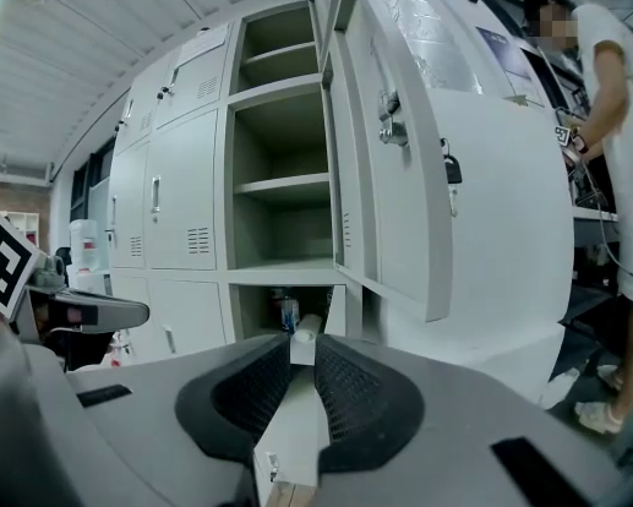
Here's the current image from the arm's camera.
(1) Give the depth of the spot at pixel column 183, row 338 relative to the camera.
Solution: Roughly 0.430m from the viewpoint.
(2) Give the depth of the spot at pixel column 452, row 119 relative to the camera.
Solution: Roughly 0.246m from the viewpoint.
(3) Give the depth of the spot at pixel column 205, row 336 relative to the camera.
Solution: Roughly 0.416m from the viewpoint.
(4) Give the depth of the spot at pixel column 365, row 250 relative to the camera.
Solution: Roughly 0.215m from the viewpoint.
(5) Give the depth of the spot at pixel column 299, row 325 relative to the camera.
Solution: Roughly 0.570m from the viewpoint.
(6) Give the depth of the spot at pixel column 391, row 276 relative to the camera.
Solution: Roughly 0.173m from the viewpoint.
